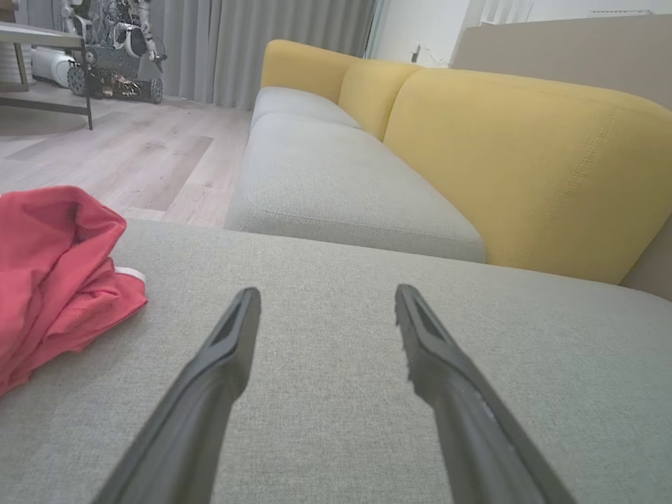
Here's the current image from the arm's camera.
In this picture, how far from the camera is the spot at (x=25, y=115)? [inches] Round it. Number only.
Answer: 73
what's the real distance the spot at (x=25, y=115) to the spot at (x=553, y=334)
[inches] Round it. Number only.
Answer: 104
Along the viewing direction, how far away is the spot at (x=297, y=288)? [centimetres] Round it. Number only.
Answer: 36
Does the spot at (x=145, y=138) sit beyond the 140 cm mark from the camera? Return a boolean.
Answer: True
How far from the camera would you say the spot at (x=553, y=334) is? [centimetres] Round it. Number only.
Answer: 39
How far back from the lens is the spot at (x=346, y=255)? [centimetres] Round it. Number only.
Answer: 47
